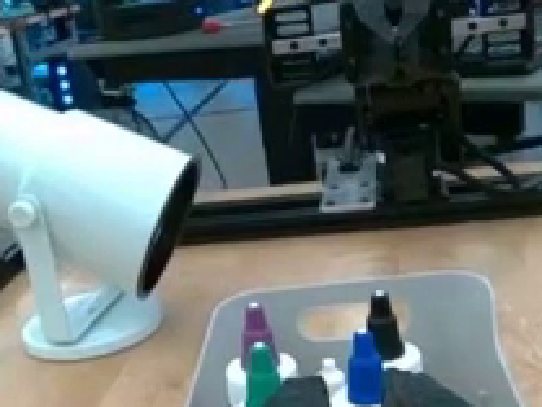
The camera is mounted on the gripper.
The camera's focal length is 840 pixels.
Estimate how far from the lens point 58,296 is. Along the camera's viewing axis, point 58,296 is 23 inches out.
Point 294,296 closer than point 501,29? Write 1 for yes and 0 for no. 1
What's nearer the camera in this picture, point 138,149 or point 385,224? Weighing point 138,149 against point 385,224 for camera distance, the nearer is point 138,149.
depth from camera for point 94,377 Point 94,377 appears at a camera distance of 22 inches.
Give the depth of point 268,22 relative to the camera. The distance from the camera to point 268,22 is 23 inches.
